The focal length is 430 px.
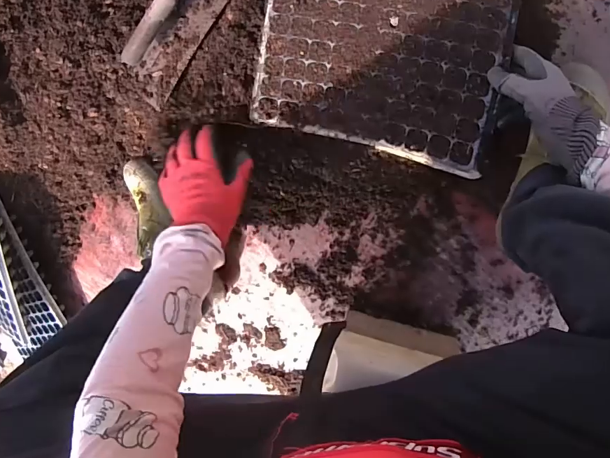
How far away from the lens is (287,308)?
0.633 m

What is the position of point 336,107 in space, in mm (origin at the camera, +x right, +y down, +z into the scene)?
(35, -140, 480)

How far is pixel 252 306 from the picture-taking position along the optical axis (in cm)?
65.0

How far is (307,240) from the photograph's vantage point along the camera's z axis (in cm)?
58.7

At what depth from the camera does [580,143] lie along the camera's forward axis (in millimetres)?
320

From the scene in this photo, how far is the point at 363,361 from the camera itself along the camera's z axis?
454 mm

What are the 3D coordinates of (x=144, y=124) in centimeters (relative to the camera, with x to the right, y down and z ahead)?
(-23.0, -15.4, 57.7)

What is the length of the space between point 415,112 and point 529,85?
132 millimetres

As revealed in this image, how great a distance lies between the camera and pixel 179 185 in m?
0.483

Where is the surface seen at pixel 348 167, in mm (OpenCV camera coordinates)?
(51, -73, 505)

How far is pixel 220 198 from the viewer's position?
1.558ft

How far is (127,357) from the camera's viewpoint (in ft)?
1.032

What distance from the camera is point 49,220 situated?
67.7 cm
